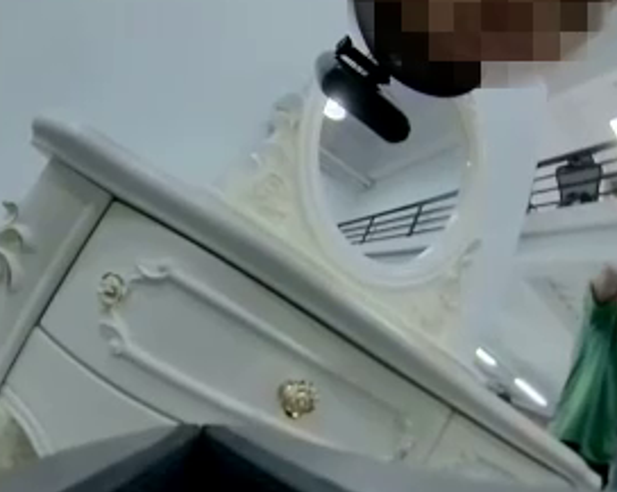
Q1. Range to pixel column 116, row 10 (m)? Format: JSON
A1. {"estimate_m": 0.594}

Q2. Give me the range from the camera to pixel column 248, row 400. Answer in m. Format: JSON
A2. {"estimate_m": 0.245}

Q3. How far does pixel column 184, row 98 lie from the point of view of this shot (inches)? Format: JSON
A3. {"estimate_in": 25.5}

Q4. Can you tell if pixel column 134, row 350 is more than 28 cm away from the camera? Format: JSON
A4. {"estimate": false}

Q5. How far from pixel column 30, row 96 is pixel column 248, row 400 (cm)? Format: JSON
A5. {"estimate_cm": 71.4}

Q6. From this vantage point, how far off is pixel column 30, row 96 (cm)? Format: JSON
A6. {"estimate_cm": 50.6}

